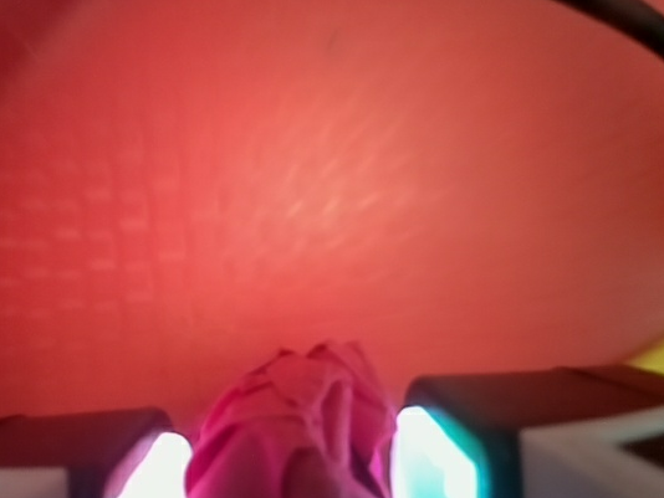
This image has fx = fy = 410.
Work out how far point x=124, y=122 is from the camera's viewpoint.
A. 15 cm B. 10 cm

B

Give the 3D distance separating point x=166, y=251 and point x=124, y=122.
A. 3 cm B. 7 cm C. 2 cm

A

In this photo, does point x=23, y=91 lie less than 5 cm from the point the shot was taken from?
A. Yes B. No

B

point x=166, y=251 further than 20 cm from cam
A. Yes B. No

B

